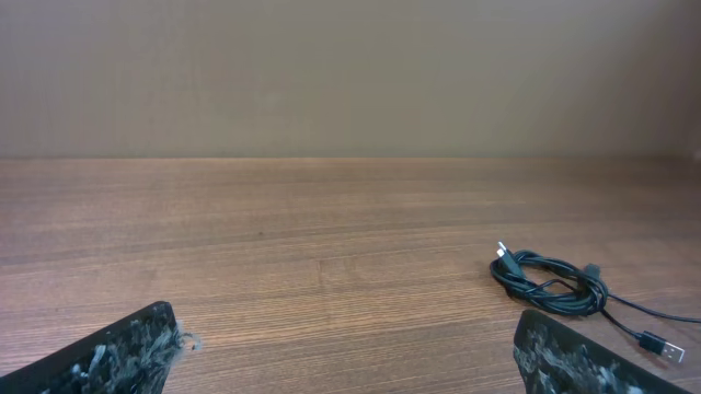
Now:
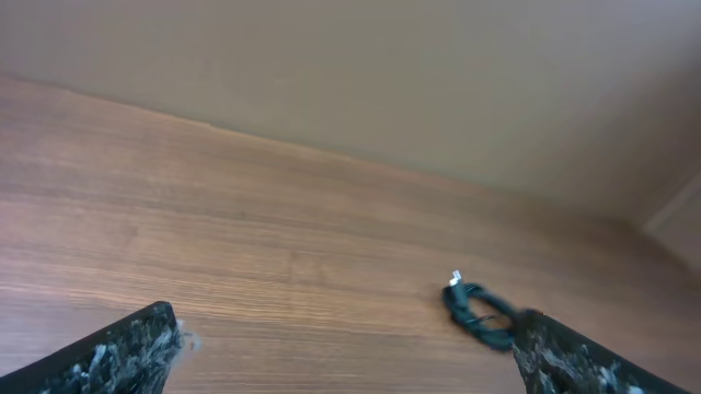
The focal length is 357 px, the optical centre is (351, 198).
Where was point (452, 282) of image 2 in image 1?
[500, 254]
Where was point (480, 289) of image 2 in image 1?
[532, 255]
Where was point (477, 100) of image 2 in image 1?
[476, 64]
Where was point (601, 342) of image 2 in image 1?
[689, 284]
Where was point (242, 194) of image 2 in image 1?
[257, 215]
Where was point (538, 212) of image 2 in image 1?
[573, 166]
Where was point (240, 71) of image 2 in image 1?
[230, 97]
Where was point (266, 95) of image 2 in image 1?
[262, 115]
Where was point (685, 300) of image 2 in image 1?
out of view
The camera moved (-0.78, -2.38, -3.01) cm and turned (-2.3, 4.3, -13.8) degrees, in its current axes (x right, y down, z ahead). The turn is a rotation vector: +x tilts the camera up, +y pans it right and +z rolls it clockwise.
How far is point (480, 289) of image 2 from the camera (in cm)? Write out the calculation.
Match in image 1: (532, 255)
Lens distortion: small
Without the rotation = (532, 255) rotated by (2.3, -4.3, 13.8) degrees = (482, 276)
Disparity in y = 276 − 289 = -13 px
Pixels from centre = 276 − 198 = 78 px
Depth = (focal length × move down − pixels from centre × move ahead) ÷ disparity = (357 × (-2.38) − 78 × (-3.01)) ÷ (-13) = (-849.66 − (-234.78)) ÷ (-13) = -614.88 ÷ (-13) = 47.3 cm
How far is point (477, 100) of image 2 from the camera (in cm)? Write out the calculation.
Match in image 1: (476, 64)
Lens distortion: small
Without the rotation = (476, 64) rotated by (2.3, -4.3, 13.8) degrees = (478, 82)
Disparity in y = 82 − 100 = -18 px
Pixels from centre = 82 − 198 = -116 px
Depth = (focal length × move down − pixels from centre × move ahead) ÷ disparity = (357 × (-2.38) − (-116) × (-3.01)) ÷ (-18) = (-849.66 − 349.16) ÷ (-18) = -1198.82 ÷ (-18) = 66.6 cm
